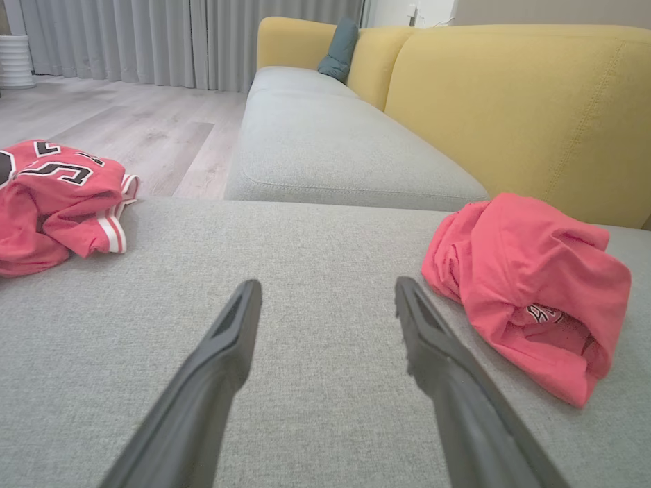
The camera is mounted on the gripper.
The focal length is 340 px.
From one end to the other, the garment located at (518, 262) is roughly 0.17 m.
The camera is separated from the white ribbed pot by 2.32 m.
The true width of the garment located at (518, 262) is 0.11 m.
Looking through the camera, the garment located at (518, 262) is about 0.25 m away.
